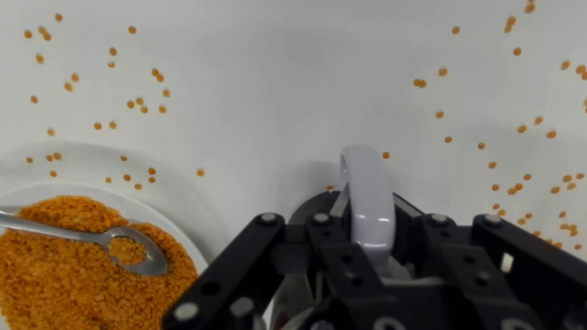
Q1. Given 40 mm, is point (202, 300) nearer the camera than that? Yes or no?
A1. no

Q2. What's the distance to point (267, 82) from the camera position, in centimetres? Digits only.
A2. 20.1

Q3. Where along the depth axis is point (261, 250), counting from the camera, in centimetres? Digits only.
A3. 10.7

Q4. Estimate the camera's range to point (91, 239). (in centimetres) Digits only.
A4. 23.1

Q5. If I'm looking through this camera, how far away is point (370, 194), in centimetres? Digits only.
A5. 14.2

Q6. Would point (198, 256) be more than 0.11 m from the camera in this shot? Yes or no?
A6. yes

